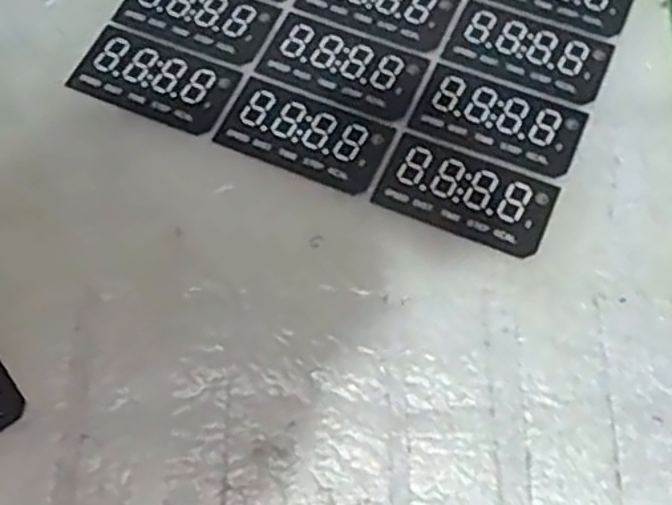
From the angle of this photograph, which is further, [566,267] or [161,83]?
[161,83]

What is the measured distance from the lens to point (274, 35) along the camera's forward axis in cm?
49.2

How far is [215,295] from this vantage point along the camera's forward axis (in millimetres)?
418

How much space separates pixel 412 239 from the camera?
1.423 feet

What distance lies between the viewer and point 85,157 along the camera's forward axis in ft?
1.495

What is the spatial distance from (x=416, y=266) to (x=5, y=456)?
8.69 inches

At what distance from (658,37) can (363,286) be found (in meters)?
0.239

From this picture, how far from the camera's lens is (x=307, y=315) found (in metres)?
0.413

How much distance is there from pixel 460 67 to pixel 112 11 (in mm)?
210

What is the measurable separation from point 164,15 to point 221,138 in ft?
0.320

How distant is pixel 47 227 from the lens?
434mm

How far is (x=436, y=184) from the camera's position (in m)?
0.444

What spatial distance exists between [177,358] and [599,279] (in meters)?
0.218

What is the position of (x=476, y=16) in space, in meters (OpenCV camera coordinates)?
(0.084, -0.141, 0.495)

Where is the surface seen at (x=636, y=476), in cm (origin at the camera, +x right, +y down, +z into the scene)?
(14.0, 10.4, 37.5)

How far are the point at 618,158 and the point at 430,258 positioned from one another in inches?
4.74

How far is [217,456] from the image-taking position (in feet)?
1.249

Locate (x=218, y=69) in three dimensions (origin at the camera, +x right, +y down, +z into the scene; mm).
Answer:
(-68, -106, 480)

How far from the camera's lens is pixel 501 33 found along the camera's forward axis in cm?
48.9

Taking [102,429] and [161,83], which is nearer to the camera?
[102,429]
